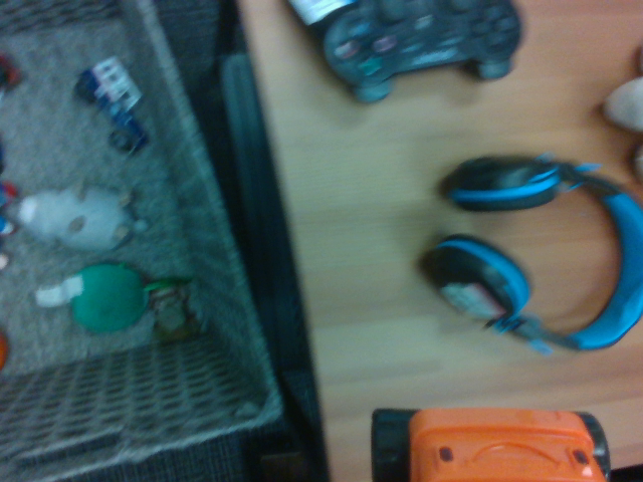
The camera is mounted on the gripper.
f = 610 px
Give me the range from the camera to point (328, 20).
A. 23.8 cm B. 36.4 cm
B
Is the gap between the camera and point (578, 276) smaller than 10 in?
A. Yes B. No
B
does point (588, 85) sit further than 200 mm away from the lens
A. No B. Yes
B
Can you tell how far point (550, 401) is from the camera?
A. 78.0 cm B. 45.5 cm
B
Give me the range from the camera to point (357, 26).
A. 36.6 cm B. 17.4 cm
A
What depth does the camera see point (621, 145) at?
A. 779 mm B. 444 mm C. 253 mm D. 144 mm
B
